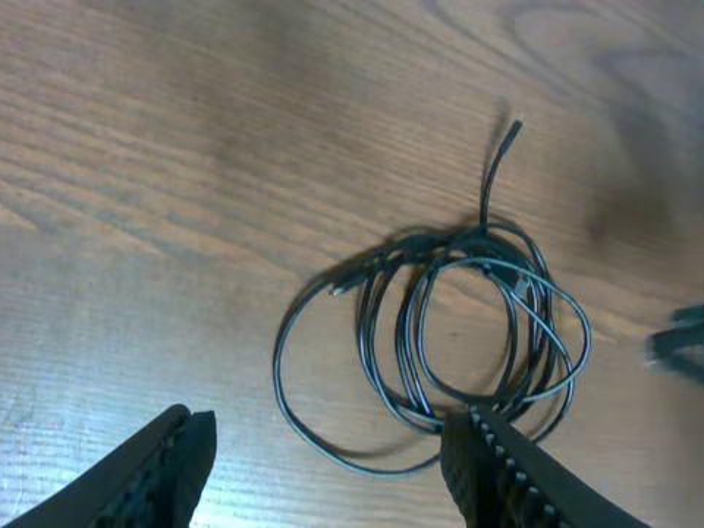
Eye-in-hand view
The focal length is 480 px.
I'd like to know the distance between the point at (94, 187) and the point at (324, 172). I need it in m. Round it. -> That's roughly 0.15 m.
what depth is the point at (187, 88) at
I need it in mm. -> About 304 mm from the camera.
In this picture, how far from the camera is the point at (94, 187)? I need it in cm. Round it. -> The point at (94, 187) sits about 28 cm away.
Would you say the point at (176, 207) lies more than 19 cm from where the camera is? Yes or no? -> Yes
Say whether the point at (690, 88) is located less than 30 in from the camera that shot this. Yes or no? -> Yes
